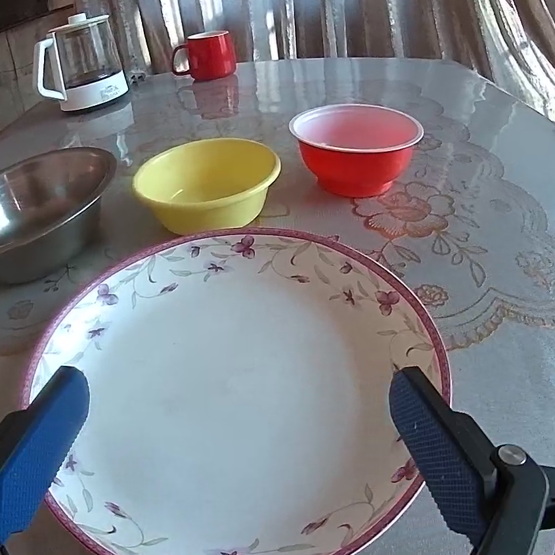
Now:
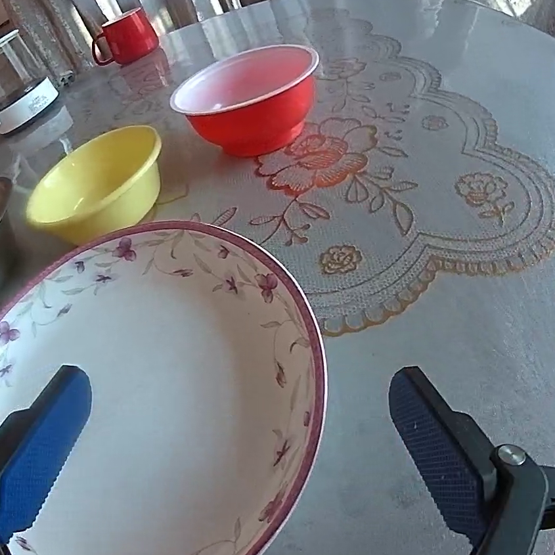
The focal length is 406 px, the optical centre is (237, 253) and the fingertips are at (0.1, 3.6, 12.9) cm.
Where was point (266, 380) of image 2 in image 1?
[383, 376]
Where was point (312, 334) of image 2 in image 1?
[436, 341]
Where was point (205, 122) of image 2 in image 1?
[316, 155]
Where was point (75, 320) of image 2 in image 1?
[181, 300]
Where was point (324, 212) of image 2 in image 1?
[415, 256]
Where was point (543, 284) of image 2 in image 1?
out of view
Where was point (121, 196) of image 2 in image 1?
[246, 198]
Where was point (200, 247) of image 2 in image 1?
[323, 260]
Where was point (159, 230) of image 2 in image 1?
[283, 237]
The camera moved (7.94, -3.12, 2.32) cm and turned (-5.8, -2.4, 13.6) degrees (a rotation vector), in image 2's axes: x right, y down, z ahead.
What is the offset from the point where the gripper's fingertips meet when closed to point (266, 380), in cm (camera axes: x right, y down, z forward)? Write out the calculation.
In image 1: (383, 376)
Lens distortion: too large to triangulate
Depth by eye ≈ 17.0 cm
Right of the camera ≈ 1.2 cm
Down from the camera ≈ 5.5 cm
From the fingertips = (right, down, depth) - fingertips = (1.2, 5.5, 17.0) - (0.1, 3.6, 12.9) = (1.1, 1.9, 4.1) cm
If I closed now, would that point be between the fingertips? no
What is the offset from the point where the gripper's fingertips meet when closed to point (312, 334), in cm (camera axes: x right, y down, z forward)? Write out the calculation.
In image 1: (436, 341)
Lens distortion: too large to triangulate
Depth by eye ≈ 15.3 cm
Right of the camera = (x - centre x) × depth / focal length = (312 - 237) × 15.3 / 406 = 2.8 cm
Down from the camera = (y - centre y) × depth / focal length = (334 - 253) × 15.3 / 406 = 3.1 cm
From the fingertips = (right, down, depth) - fingertips = (2.8, 3.1, 15.3) - (0.1, 3.6, 12.9) = (2.7, -0.5, 2.4) cm
If I closed now, would that point be between the fingertips? no
